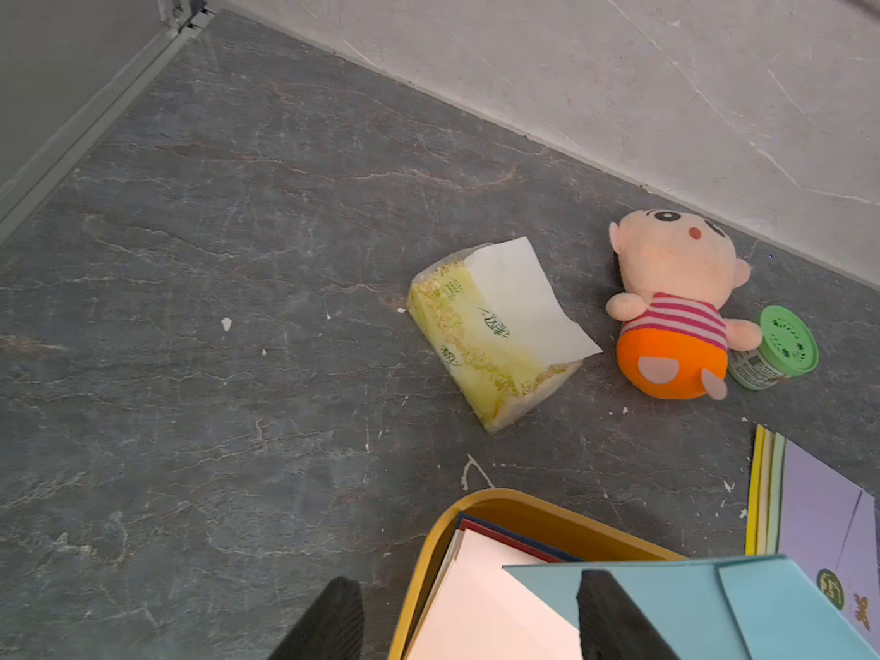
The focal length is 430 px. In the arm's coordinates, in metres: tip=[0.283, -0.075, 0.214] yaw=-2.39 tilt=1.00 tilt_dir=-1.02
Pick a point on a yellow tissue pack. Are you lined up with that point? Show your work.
Yellow tissue pack: at (512, 348)
Spot straight below the gripper: (376, 608)
Gap right in the image ≈ 0.079 m
Gap up in the image ≈ 0.160 m
Image right, in the arm's axes = (cos(yaw), sin(yaw)) = (cos(-2.39), sin(-2.39)) = (-0.731, -0.683)
Image up, in the arm's axes = (-sin(yaw), cos(yaw)) = (0.683, -0.731)
Move = gap right × image right + gap up × image up = 0.079 × (-0.731, -0.683) + 0.160 × (0.683, -0.731) = (0.052, -0.171) m
Target = tip + move = (0.283, -0.075) + (0.052, -0.171) = (0.335, -0.246) m
Length of the move = √(0.052² + (-0.171)²) = 0.179 m
Lined up (within 0.02 m)? 0.179 ≥ 0.02, so no
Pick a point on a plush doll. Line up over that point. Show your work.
Plush doll: at (684, 270)
Spot straight below the gripper: (376, 608)
Gap right in the image ≈ 0.230 m
Gap up in the image ≈ 0.240 m
Image right, in the arm's axes = (cos(yaw), sin(yaw)) = (cos(-2.39), sin(-2.39)) = (-0.731, -0.683)
Image up, in the arm's axes = (-sin(yaw), cos(yaw)) = (0.683, -0.731)
Move = gap right × image right + gap up × image up = 0.230 × (-0.731, -0.683) + 0.240 × (0.683, -0.731) = (-0.004, -0.333) m
Target = tip + move = (0.283, -0.075) + (-0.004, -0.333) = (0.279, -0.408) m
Length of the move = √((-0.004)² + (-0.333)²) = 0.333 m
Lined up already (within 0.02 m)? 0.333 ≥ 0.02, so no
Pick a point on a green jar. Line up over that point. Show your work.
Green jar: at (781, 359)
Spot straight below the gripper: (376, 608)
Gap right in the image ≈ 0.349 m
Gap up in the image ≈ 0.192 m
Image right, in the arm's axes = (cos(yaw), sin(yaw)) = (cos(-2.39), sin(-2.39)) = (-0.731, -0.683)
Image up, in the arm's axes = (-sin(yaw), cos(yaw)) = (0.683, -0.731)
Move = gap right × image right + gap up × image up = 0.349 × (-0.731, -0.683) + 0.192 × (0.683, -0.731) = (-0.124, -0.379) m
Target = tip + move = (0.283, -0.075) + (-0.124, -0.379) = (0.159, -0.454) m
Length of the move = √((-0.124)² + (-0.379)²) = 0.399 m
Lined up already (within 0.02 m)? 0.399 ≥ 0.02, so no
